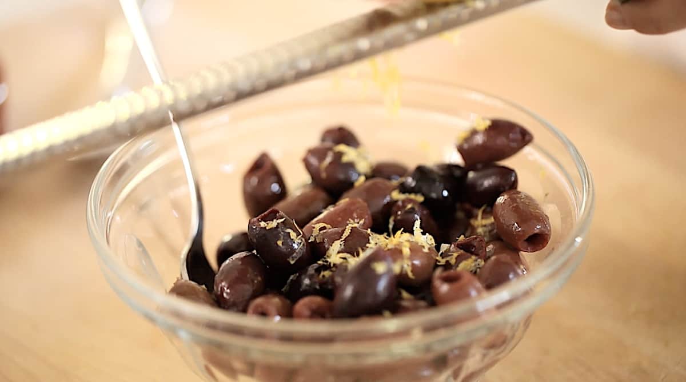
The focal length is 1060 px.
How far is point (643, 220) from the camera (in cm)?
44.1
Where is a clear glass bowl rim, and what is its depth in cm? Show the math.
Location: (388, 323)
Endpoints: (110, 282), (583, 237)
Size in the image = √((583 - 110)² + (282 - 237)²) = 475 px
Actual size ≈ 13.4 cm
Distance from the camera = focal length × actual size / size in the image = 1060 × 13.4 / 475 = 29.9 cm
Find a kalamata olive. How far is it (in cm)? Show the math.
Location: (493, 142)
Endpoints: (459, 152), (528, 131)
Size in the image = √((528 - 459)² + (152 - 131)²) = 72 px
Actual size ≈ 2.6 cm
Distance from the camera = focal length × actual size / size in the image = 1060 × 2.6 / 72 = 38.3 cm
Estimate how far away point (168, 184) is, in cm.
40.7
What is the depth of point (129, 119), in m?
0.296
